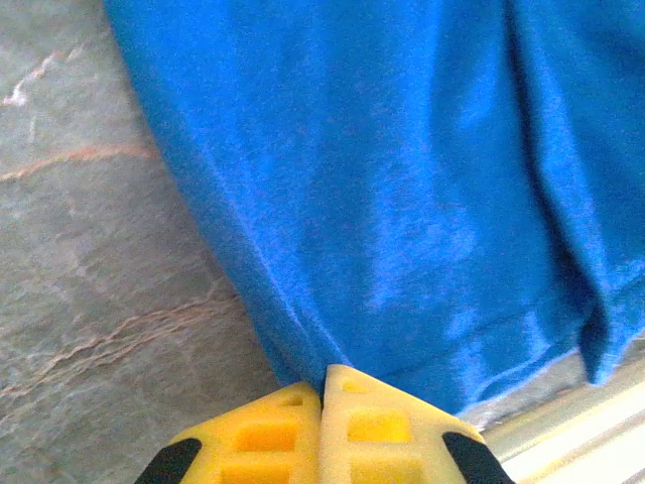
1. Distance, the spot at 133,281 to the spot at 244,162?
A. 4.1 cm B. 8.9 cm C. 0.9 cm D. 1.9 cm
A
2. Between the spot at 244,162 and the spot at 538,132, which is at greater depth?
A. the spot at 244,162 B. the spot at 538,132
B
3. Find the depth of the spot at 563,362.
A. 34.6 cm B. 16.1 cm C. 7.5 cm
B
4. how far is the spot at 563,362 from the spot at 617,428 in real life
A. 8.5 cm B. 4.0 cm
B
